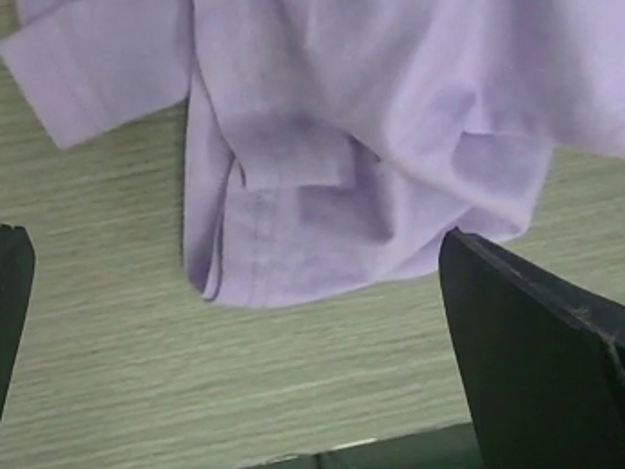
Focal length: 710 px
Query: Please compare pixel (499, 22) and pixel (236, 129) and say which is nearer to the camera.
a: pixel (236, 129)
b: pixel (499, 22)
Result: b
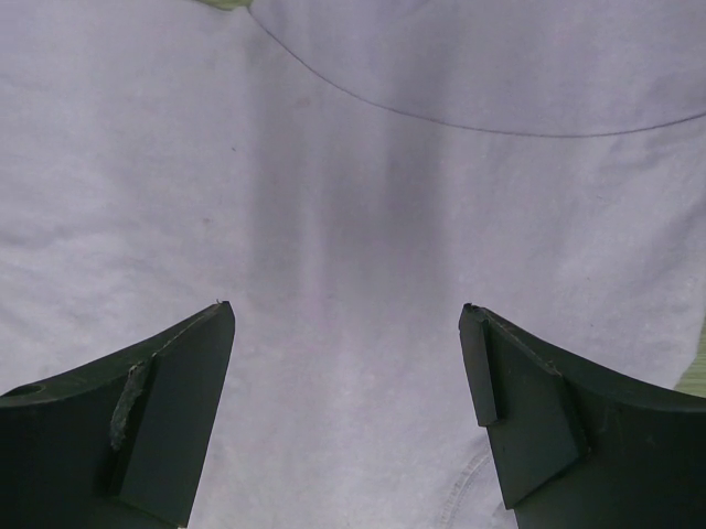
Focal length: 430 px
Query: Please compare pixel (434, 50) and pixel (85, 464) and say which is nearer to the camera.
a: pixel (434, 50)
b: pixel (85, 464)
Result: b
